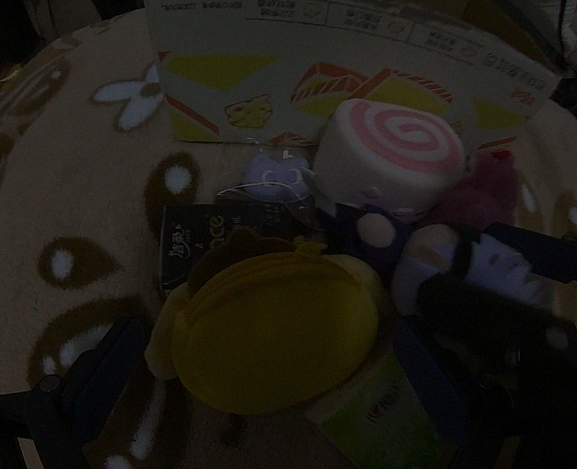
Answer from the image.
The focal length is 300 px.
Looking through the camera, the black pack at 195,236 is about 0.144 m away.
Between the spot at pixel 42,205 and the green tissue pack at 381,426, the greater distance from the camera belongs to the spot at pixel 42,205.
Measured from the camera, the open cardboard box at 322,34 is 0.116 m away.
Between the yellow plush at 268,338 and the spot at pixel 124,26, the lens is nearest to the yellow plush at 268,338.
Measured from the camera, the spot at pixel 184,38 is 0.115 m away.
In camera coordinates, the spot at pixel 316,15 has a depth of 0.107 m.
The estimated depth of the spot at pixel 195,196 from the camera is 0.173 m.
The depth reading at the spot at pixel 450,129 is 0.153 m.
